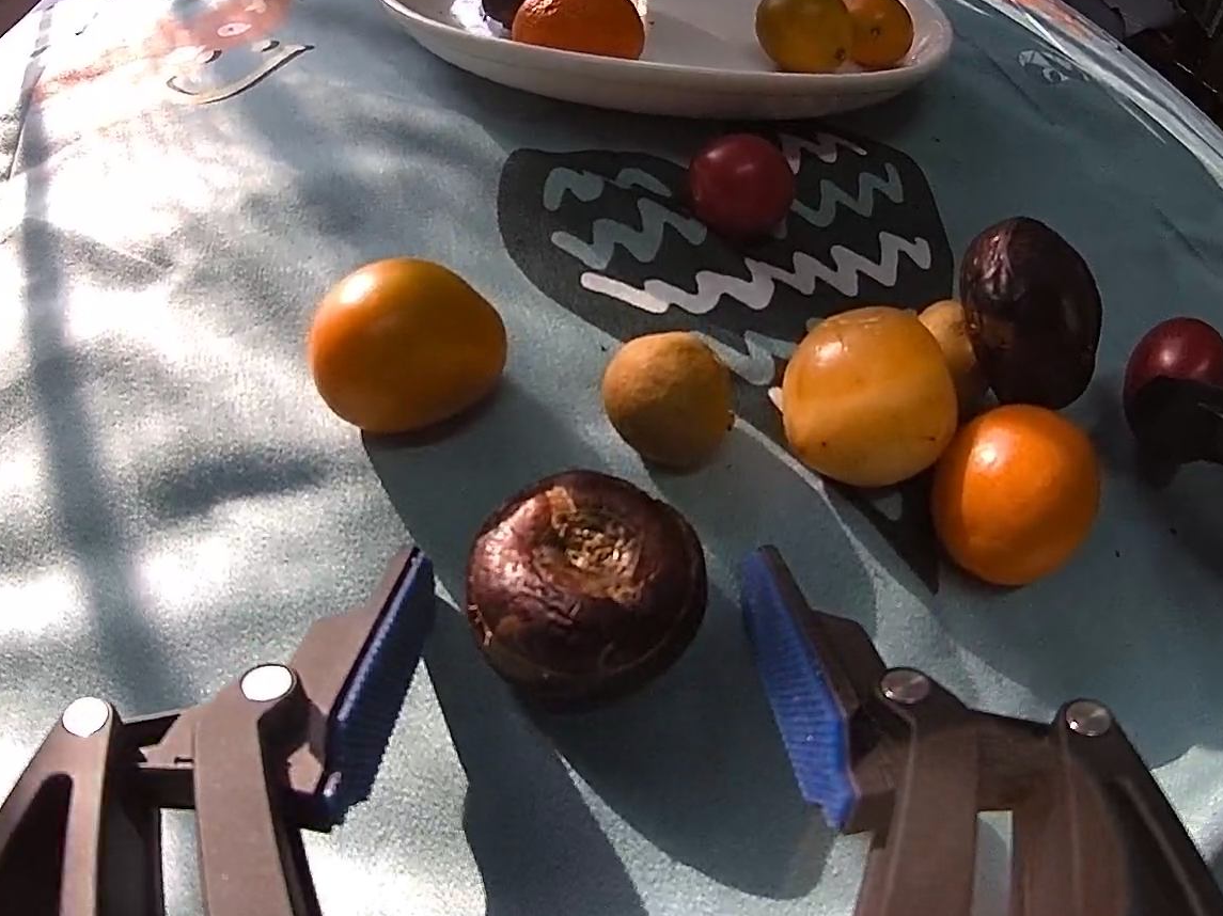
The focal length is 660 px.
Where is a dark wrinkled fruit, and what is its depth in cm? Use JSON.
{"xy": [584, 596], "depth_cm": 10.1}
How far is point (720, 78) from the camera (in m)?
0.172
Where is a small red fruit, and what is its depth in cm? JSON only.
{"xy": [738, 176], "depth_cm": 17.0}
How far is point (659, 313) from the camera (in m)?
0.168
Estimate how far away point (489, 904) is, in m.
0.088
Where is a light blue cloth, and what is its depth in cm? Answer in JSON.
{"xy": [56, 446], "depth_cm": 13.4}
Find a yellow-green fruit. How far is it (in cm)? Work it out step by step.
Position in the image: (668, 398)
Endpoints: (620, 347), (719, 445)
Apparent span = √((719 - 620)² + (445 - 347)²) = 139 px
Physical span ≈ 2.8 cm
Depth = focal length × physical span / apparent span = 660 × 2.8 / 139 = 13.3 cm
